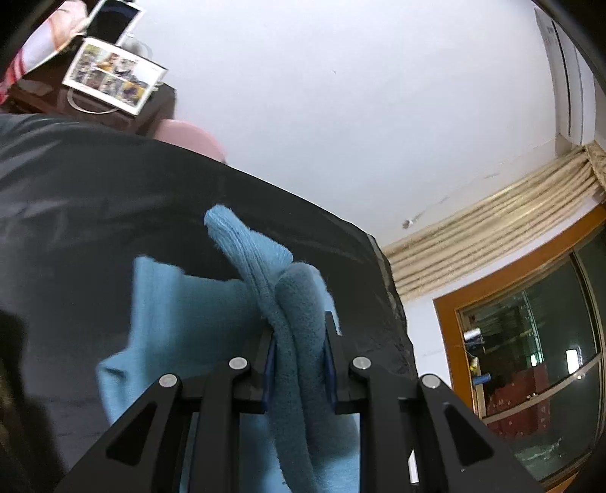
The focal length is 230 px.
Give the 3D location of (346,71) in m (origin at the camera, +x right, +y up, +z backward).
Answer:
(0.171, 0.660, -0.611)

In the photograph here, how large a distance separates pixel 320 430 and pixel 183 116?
38.74 inches

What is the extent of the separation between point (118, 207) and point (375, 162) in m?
1.022

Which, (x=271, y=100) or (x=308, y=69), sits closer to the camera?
(x=308, y=69)

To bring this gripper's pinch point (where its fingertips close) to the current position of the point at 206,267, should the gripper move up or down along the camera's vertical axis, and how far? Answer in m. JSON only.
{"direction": "up", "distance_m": 0.027}

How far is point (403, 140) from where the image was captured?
853mm

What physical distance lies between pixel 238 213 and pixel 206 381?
0.901 feet

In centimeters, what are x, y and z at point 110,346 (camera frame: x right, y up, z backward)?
(-14.8, -6.7, -13.3)

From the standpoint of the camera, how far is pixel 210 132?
0.781 metres

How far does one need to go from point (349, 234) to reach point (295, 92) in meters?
0.556

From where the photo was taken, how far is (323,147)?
886 millimetres

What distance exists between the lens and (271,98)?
0.692 metres

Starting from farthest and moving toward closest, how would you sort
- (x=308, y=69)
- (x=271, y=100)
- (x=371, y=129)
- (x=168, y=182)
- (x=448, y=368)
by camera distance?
1. (x=448, y=368)
2. (x=371, y=129)
3. (x=271, y=100)
4. (x=308, y=69)
5. (x=168, y=182)

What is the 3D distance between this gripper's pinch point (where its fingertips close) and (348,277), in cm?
38.8

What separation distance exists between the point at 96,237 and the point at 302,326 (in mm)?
195

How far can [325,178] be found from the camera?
3.390ft

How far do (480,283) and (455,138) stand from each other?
79.8 cm

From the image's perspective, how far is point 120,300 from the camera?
0.155m

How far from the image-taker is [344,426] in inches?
3.33

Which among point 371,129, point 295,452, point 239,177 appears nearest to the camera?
point 295,452

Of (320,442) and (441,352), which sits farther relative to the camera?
(441,352)

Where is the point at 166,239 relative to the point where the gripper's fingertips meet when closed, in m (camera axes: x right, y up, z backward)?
(-0.135, 0.057, -0.083)

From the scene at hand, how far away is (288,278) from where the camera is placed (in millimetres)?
118

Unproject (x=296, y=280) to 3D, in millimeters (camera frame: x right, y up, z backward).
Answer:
(0, -10, -116)

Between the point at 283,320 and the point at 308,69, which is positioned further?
the point at 308,69

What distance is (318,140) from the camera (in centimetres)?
86.0

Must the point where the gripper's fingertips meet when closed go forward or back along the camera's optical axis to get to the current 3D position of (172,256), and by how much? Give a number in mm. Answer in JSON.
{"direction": "forward", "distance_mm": 82}
